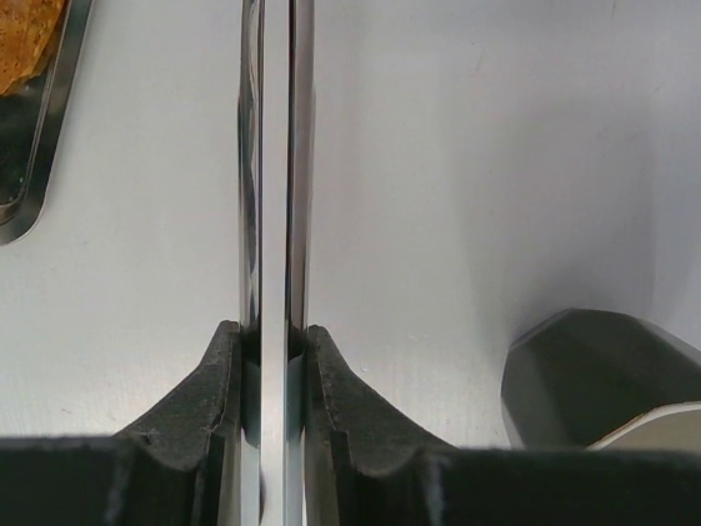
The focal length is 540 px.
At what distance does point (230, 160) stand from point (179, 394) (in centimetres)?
18.3

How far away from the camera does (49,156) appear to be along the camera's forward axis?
0.254 m

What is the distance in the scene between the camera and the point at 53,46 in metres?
0.248

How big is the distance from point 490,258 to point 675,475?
0.232 meters

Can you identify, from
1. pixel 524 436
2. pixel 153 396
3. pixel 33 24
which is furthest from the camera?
pixel 153 396

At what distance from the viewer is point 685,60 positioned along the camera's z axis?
0.788ft

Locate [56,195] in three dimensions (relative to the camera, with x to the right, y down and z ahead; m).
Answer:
(-0.152, -0.035, 0.263)

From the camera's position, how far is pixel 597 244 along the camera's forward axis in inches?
10.20

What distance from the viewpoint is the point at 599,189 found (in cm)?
25.3

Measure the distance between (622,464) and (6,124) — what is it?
0.303 m

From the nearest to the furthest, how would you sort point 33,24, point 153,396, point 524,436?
1. point 524,436
2. point 33,24
3. point 153,396

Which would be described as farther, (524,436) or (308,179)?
(308,179)

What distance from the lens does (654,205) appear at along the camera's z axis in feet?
0.833

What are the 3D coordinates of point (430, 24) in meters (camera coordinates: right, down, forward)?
(0.034, -0.103, 0.240)

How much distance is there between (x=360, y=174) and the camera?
0.256 meters

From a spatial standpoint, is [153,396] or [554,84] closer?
[554,84]

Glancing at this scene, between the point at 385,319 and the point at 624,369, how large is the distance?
11.2 centimetres

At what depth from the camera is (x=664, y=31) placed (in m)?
0.238

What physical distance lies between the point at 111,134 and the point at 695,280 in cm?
28.1

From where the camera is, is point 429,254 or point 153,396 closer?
point 429,254

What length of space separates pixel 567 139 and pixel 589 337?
0.292ft

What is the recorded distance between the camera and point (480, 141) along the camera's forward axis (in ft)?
0.822

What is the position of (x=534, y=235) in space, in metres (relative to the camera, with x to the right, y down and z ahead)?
(0.083, -0.013, 0.259)
